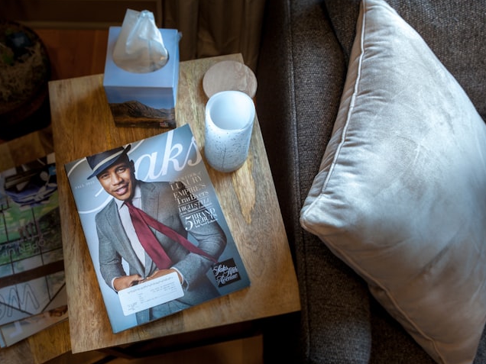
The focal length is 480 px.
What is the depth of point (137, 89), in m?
0.824
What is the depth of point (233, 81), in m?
0.928
